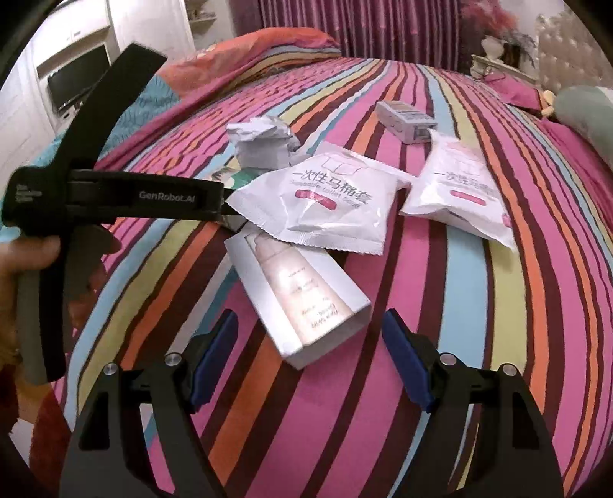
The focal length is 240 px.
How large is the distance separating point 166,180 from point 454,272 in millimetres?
175

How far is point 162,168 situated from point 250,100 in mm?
279

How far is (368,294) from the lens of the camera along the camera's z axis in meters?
0.14

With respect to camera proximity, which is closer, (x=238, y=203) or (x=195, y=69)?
(x=238, y=203)

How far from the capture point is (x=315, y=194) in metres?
0.14

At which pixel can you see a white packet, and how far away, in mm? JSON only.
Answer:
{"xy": [318, 203], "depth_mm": 133}

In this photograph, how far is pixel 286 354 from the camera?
0.09 metres

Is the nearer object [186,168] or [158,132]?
[186,168]

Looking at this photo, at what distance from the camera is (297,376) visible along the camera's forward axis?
0.368 feet

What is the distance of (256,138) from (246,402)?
0.627 ft

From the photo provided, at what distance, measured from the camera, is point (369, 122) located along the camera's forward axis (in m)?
0.29

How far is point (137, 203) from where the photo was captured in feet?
0.26

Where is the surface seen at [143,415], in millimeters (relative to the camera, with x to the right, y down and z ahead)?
(-111, 109, 96)

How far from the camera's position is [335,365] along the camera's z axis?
0.11 m

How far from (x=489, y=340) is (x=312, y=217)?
0.431ft

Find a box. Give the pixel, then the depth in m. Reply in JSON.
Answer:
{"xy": [303, 294], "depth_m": 0.104}

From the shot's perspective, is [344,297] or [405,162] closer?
[344,297]

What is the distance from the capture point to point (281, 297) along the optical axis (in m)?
0.10

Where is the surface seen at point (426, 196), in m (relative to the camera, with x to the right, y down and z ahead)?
(0.079, -0.038, 0.146)
